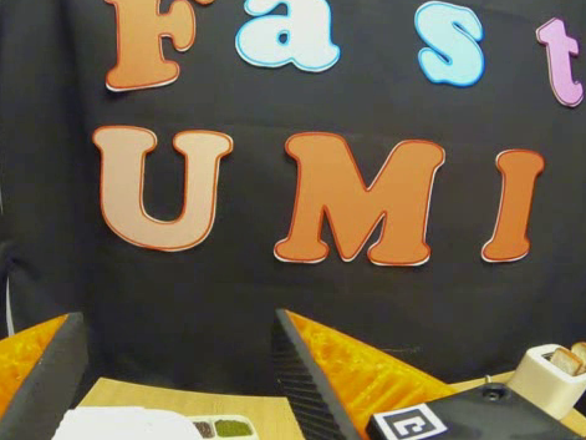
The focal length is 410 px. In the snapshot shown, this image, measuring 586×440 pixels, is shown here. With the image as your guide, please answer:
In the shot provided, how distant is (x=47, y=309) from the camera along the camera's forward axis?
849 millimetres

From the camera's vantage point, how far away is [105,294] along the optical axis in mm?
847

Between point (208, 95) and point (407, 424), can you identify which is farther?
point (208, 95)

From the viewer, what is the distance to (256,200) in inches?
31.46

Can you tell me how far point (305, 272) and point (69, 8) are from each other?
870mm

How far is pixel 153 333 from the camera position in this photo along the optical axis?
865 mm

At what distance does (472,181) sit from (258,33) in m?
0.583

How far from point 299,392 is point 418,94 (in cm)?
79.0

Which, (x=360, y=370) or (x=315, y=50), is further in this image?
(x=315, y=50)

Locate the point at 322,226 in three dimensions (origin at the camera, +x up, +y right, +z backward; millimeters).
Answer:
(-16, 62, -820)

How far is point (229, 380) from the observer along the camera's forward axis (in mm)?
888

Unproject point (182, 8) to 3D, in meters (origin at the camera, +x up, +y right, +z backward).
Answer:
(0.507, -0.212, -0.707)

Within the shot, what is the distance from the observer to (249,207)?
801 mm

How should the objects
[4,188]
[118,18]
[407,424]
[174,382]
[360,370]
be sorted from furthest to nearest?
[174,382] → [4,188] → [118,18] → [360,370] → [407,424]

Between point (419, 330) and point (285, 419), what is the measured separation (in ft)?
1.218

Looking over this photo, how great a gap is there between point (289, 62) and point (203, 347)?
73.1cm

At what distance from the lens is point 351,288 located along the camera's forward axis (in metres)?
0.851

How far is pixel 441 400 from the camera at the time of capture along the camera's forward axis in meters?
0.090

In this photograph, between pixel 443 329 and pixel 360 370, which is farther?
pixel 443 329

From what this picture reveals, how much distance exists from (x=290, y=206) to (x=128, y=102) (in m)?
0.418

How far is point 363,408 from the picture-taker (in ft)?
0.322

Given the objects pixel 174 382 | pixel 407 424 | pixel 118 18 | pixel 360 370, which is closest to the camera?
pixel 407 424

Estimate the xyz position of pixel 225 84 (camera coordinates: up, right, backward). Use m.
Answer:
(0.308, -0.127, -0.748)
